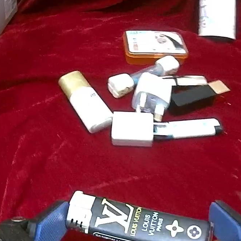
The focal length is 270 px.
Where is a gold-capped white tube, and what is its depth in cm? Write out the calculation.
Pixel: (85, 101)
Edges: (74, 109), (97, 93)
Span in the image = √((97 - 74)² + (109 - 93)²) = 28 px
Real span ≈ 3.0 cm
Distance from the camera = focal length × real span / span in the image = 270 × 3.0 / 28 = 28.9 cm
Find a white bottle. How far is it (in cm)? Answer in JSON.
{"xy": [216, 0], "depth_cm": 39.7}
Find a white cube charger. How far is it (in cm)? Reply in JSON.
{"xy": [132, 134], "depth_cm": 26.1}
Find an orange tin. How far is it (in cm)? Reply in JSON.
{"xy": [156, 45], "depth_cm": 35.1}
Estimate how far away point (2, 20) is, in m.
0.359
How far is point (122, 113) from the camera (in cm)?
27.2
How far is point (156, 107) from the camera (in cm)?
28.9
